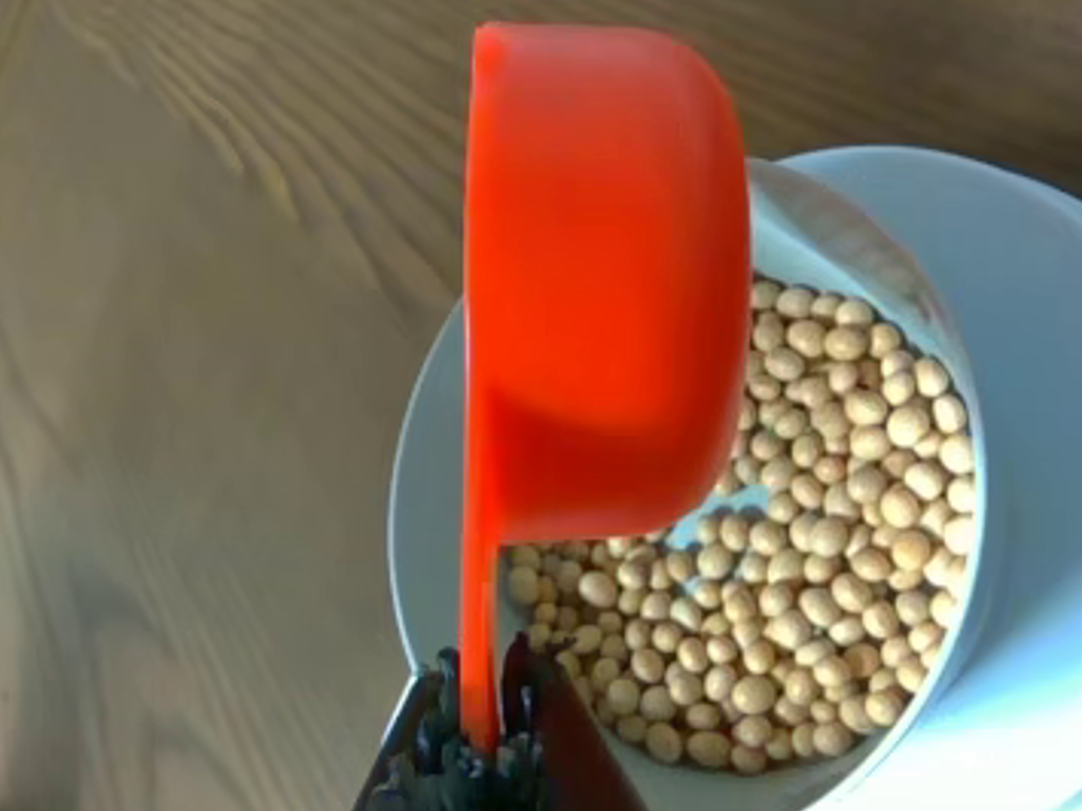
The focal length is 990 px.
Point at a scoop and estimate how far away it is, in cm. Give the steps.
Location: (608, 272)
Edges: (468, 386), (739, 390)
Span in pixels = √((739 − 468)² + (390 − 386)²) = 271 px
True span ≈ 2.8 cm
Depth = focal length × true span ÷ span in pixels = 990 × 2.8 ÷ 271 = 10.2 cm
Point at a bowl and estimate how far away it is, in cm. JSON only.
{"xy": [714, 809], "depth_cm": 16.6}
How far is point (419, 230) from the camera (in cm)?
36.5
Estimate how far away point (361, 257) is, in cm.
38.6
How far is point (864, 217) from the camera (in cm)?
16.2
